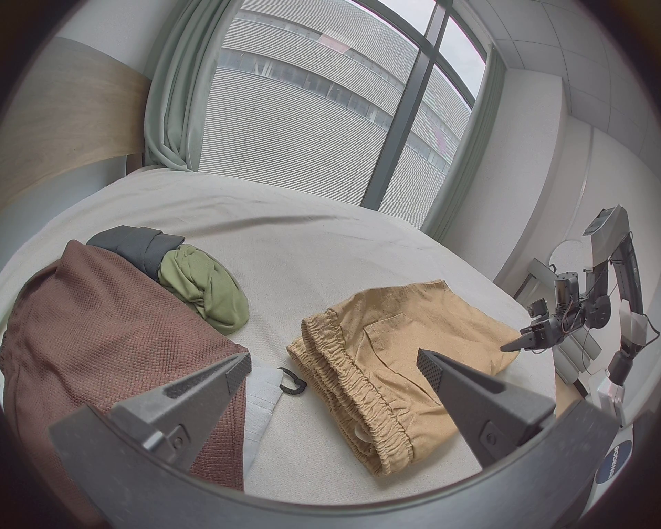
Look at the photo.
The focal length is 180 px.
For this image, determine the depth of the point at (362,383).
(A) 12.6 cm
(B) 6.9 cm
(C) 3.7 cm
(A) 12.6 cm
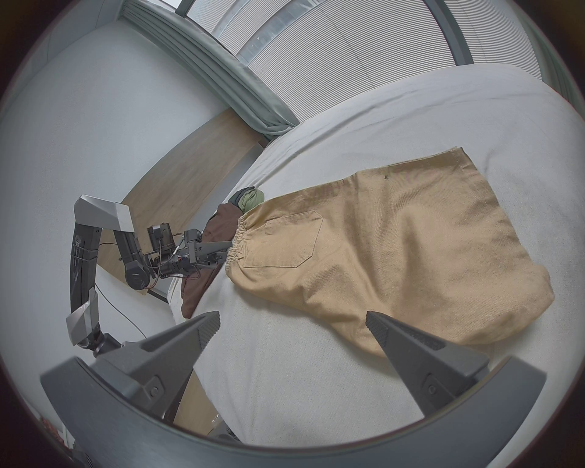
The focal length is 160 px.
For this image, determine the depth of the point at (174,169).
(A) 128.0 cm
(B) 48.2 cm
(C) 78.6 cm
(C) 78.6 cm
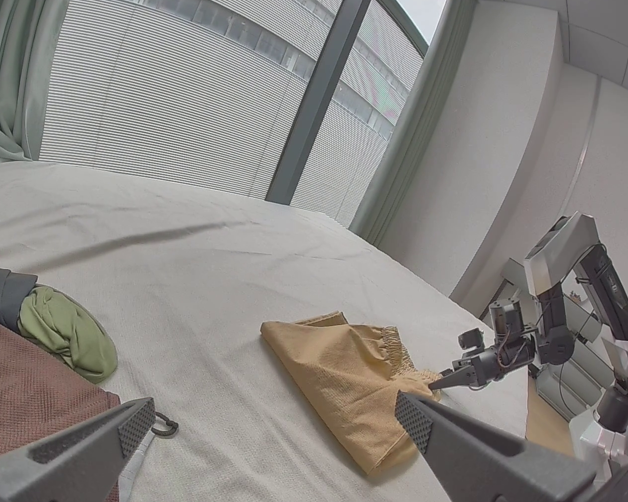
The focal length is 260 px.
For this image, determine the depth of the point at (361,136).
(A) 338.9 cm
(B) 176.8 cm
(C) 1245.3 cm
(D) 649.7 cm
(B) 176.8 cm
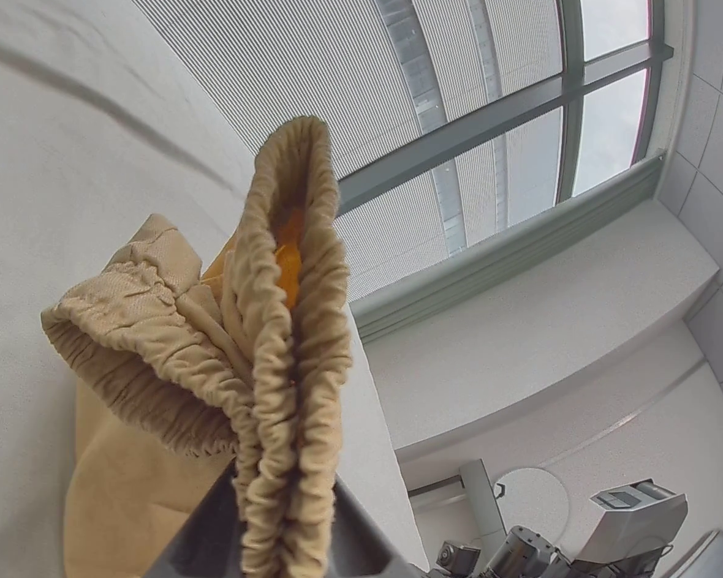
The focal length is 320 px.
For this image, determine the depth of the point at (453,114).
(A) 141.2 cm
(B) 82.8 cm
(A) 141.2 cm
